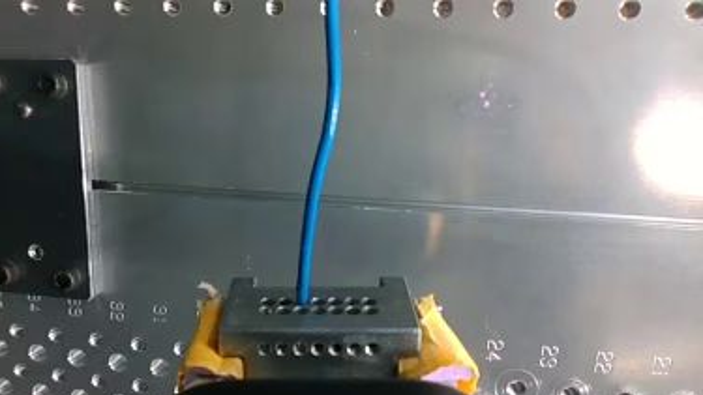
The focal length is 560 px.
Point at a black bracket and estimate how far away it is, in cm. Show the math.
Position in the image: (30, 158)
Edges: (21, 60), (42, 295)
Size in the image = sqrt((42 - 21)^2 + (295 - 60)^2) = 236 px
Real size ≈ 9.8 cm
Depth = focal length * real size / size in the image = 560 * 9.8 / 236 = 23.3 cm
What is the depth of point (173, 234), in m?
0.235
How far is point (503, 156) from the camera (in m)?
0.204
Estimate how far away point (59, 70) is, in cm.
22.4
